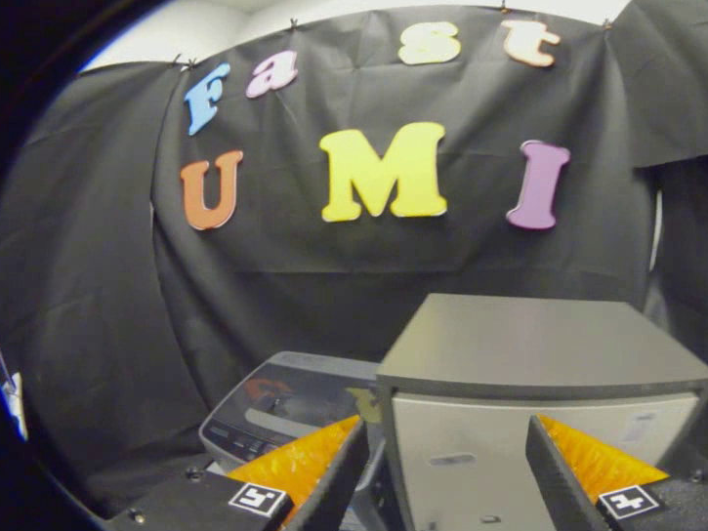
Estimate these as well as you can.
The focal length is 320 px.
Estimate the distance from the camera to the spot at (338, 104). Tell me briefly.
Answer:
It's roughly 87.0 cm from the lens.
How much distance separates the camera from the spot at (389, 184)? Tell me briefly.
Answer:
The camera is 86.1 cm from the spot at (389, 184).
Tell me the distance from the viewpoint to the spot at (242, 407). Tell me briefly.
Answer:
I'd say 63.7 cm.
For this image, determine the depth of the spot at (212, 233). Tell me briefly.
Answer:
108.9 cm, roughly.
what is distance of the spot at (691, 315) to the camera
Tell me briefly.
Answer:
The depth is 40.8 cm.
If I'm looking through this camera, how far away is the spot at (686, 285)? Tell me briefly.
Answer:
About 44.2 cm from the camera.
